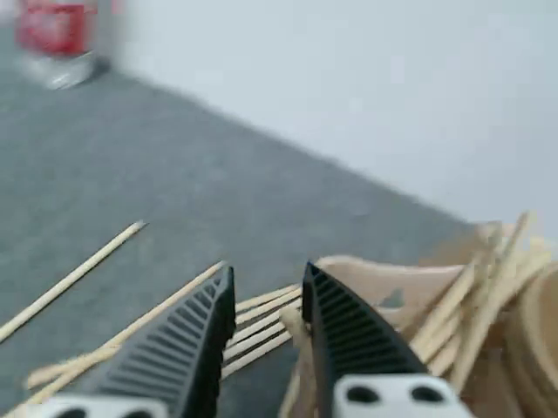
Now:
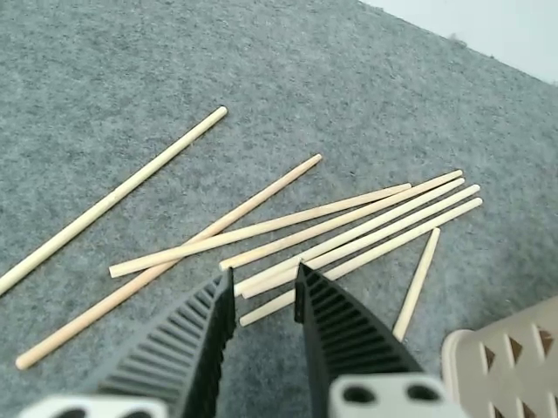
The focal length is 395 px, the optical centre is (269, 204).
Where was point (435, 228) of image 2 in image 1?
hidden
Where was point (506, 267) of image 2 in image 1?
hidden
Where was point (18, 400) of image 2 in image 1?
out of view
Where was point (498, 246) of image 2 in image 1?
hidden
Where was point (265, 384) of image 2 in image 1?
out of view
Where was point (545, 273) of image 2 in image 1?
hidden
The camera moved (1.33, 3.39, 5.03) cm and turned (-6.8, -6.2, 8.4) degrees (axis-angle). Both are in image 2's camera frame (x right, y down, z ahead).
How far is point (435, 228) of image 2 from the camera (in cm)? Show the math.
Same point in image 1: hidden, so can't triangulate
Estimated depth: about 20.1 cm
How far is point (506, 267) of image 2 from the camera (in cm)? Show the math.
Same point in image 1: hidden, so can't triangulate
Estimated depth: about 19.5 cm
